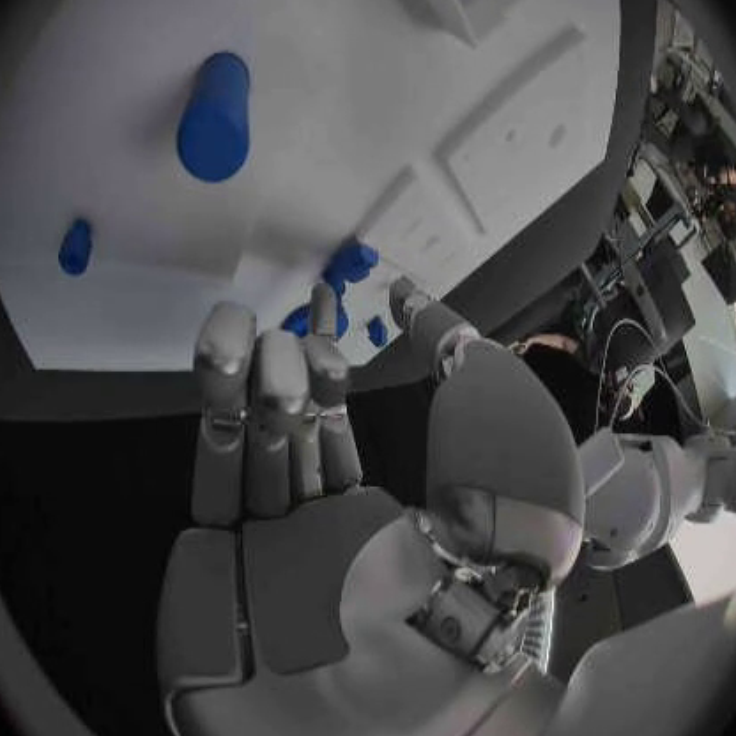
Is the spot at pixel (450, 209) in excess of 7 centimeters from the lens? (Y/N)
Y
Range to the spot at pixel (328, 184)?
10.4 centimeters
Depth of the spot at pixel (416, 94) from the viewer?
7.7 centimeters
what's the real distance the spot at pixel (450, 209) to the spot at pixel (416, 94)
7.8 centimeters
